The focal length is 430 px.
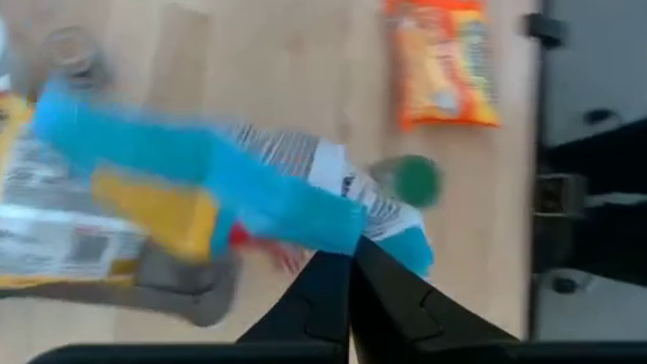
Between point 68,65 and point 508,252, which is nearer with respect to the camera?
point 68,65

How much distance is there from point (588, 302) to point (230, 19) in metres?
1.482

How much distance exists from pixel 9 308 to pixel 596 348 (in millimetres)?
424

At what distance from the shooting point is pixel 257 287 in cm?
39.7

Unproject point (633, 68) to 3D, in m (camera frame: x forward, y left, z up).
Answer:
(1.640, -1.165, 0.426)

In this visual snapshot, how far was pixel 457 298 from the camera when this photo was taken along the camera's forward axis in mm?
453

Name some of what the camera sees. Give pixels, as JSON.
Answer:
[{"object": "blue snack packet", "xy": [208, 183]}]

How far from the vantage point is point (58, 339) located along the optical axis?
1.137ft

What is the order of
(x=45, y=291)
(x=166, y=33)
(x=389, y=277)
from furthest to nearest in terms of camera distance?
(x=166, y=33)
(x=45, y=291)
(x=389, y=277)

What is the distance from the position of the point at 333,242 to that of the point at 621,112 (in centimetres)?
188.2

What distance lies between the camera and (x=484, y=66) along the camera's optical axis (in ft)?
1.486

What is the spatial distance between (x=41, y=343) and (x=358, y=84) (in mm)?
374

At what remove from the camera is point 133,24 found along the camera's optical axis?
1.269 ft

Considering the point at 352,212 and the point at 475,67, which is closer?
the point at 352,212

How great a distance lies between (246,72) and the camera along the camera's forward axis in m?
0.413

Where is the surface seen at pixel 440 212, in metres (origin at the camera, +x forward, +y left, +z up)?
(0.457, -0.123, -0.032)

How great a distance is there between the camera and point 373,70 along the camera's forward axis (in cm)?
45.1

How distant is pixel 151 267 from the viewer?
0.370 metres
